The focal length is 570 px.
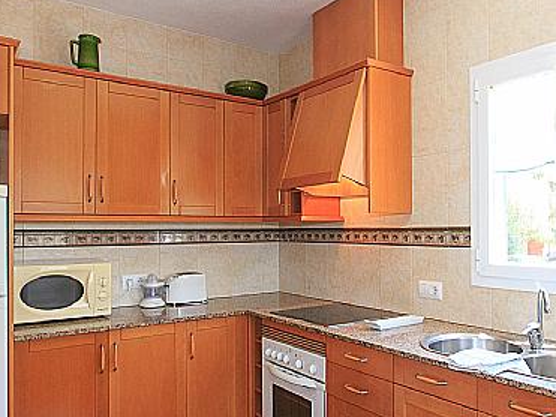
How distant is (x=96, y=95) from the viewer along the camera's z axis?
3.30m

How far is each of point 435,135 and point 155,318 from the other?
181 centimetres

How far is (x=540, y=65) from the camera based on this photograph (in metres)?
2.40

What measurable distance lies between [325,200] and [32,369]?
1788 mm

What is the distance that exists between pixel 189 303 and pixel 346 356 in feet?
4.56

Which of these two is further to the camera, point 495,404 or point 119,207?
point 119,207

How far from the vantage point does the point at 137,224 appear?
371 centimetres

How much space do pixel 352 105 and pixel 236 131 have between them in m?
1.05

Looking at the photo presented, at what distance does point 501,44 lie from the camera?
259 cm

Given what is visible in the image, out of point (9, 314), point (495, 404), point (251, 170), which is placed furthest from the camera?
point (251, 170)

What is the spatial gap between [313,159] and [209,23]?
1304 millimetres

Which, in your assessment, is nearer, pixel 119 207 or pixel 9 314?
pixel 9 314

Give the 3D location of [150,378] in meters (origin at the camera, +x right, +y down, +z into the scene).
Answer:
(-0.67, 0.91, 3.12)

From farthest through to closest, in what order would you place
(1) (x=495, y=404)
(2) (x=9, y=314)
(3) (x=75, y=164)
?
(3) (x=75, y=164) > (2) (x=9, y=314) > (1) (x=495, y=404)

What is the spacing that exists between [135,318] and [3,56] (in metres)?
1.44

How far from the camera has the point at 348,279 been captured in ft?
11.7

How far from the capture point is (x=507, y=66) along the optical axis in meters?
2.54

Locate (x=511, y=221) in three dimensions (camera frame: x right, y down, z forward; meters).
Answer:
(1.09, 0.06, 2.56)

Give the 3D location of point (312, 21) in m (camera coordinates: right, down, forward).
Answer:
(0.23, -1.19, 3.67)

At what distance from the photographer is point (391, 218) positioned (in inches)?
127

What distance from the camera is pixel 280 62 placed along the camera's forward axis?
4.39 m

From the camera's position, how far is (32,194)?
312 cm

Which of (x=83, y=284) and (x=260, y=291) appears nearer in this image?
(x=83, y=284)
